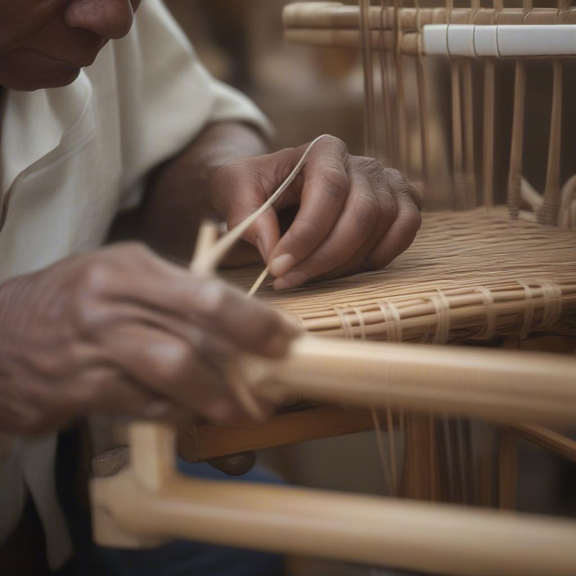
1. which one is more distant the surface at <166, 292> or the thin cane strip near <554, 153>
thin cane strip near <554, 153>
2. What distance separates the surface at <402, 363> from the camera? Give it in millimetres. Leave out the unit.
517
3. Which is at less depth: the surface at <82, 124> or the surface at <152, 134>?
surface at <82, 124>
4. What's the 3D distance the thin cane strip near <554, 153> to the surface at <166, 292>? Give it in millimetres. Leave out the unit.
437
